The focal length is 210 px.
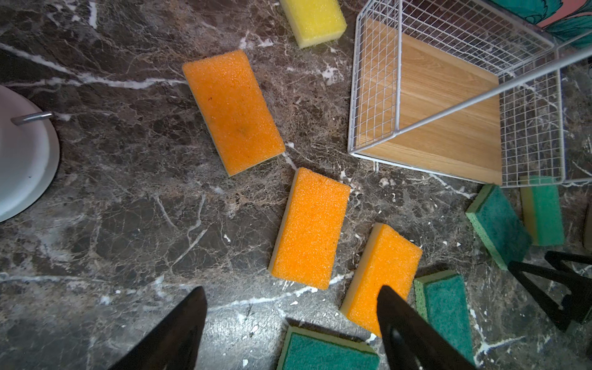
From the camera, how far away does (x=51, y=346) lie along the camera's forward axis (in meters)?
0.175

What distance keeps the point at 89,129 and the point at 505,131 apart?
62.6 centimetres

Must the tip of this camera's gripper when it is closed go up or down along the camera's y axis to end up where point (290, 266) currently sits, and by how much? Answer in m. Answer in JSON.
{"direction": "down", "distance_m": 0.037}

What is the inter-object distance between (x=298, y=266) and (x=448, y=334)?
23.5 cm

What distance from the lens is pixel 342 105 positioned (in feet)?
0.947

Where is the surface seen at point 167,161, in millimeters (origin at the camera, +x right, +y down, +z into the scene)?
(-128, -18, 216)

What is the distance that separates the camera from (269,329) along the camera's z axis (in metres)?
0.229

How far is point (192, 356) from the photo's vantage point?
0.270 ft

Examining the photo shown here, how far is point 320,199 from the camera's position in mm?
241

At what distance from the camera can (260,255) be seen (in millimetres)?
235

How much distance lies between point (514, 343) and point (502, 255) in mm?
141

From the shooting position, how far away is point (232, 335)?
0.218 metres

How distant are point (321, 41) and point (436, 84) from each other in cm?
20.0

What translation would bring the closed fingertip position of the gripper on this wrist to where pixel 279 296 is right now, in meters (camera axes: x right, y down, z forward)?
(-0.013, 0.074, 0.141)

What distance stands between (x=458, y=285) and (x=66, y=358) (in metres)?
0.443

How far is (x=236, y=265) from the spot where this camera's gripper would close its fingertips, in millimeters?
148

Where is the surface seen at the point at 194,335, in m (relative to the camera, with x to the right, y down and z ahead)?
(-0.039, 0.060, 0.085)

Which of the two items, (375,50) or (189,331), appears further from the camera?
(375,50)

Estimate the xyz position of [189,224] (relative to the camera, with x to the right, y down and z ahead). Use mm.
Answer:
(-106, 43, 216)

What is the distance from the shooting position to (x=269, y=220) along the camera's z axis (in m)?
0.242

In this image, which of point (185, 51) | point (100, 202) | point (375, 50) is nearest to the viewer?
point (100, 202)

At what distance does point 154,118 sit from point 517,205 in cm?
59.5

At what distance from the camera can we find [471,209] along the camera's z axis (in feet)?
1.099

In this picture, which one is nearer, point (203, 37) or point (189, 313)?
point (189, 313)

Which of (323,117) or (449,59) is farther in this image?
(449,59)

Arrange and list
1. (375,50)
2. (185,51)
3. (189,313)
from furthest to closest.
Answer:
1. (375,50)
2. (185,51)
3. (189,313)

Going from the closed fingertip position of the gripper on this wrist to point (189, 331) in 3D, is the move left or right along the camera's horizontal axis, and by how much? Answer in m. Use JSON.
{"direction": "left", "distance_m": 0.039}
